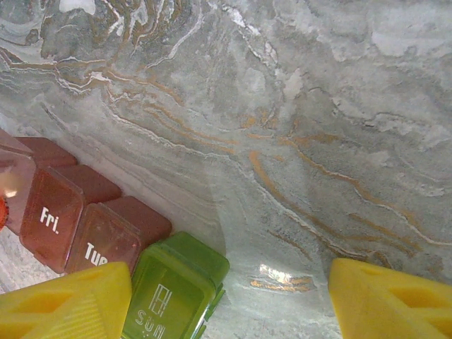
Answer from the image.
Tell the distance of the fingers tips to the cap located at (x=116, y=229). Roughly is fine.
0.04 m.
